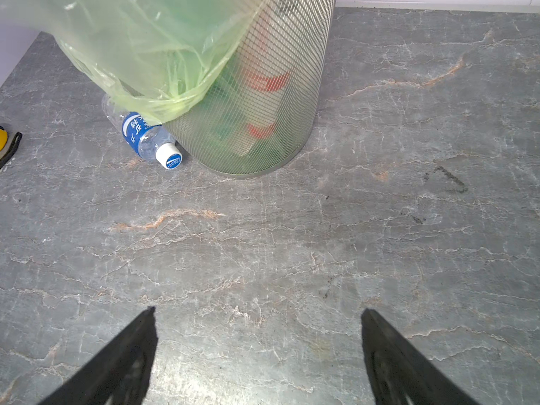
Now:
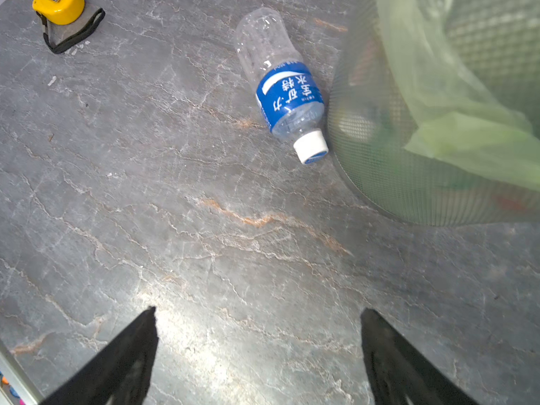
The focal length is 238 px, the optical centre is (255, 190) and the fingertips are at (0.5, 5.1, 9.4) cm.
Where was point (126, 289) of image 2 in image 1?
[70, 316]
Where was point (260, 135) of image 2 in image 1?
[145, 165]
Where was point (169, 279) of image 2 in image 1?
[100, 293]
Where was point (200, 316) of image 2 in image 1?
[128, 309]
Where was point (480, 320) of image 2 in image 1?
[321, 217]
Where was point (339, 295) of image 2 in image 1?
[222, 246]
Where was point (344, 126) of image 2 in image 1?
[181, 132]
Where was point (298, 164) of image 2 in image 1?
[174, 172]
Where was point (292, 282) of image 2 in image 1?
[188, 253]
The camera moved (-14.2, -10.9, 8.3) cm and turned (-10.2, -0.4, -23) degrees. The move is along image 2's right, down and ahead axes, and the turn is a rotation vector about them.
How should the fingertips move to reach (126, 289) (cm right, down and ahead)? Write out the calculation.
Same point in image 1: (70, 316)
Lens distortion: small
Corrected for the turn = (70, 316) rotated by (10.2, 0.4, 23) degrees = (57, 191)
Parallax in y = 191 − 289 = -98 px
Pixels from centre = 191 − 190 = 1 px
Depth = (focal length × move down − pixels from centre × move ahead) / parallax = (238 × (-10.9) − 1 × 8.3) / (-98) = (-2594.2 − 8.3) / (-98) = -2602.5 / (-98) = 26.6 cm
Right of the camera ≈ -14.6 cm
Down from the camera ≈ 10.3 cm
From the fingertips = (right, down, depth) − fingertips = (-14.6, 10.3, 26.6) − (0.5, 5.1, 9.4) = (-15.1, 5.2, 17.2) cm
If I closed now, would that point be between the fingertips? no
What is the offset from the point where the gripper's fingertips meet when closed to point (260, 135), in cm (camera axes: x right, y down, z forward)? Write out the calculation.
Same point in image 1: (145, 165)
Lens distortion: small
Corrected for the turn = (145, 165) rotated by (10.2, 0.4, 23) degrees = (169, 79)
Parallax in x = 169 − 260 = -91 px
Pixels from centre = 169 − 255 = -86 px
Depth = (focal length × move right − pixels from centre × move ahead) / parallax = (238 × (-14.2) − (-86) × 8.3) / (-91) = (-3379.6 − (-713.8)) / (-91) = -2665.8 / (-91) = 29.3 cm
Right of the camera ≈ 0.6 cm
Down from the camera ≈ -6.3 cm
From the fingertips = (right, down, depth) − fingertips = (0.6, -6.3, 29.3) − (0.5, 5.1, 9.4) = (0.1, -11.4, 19.9) cm
If I closed now, would that point be between the fingertips? no
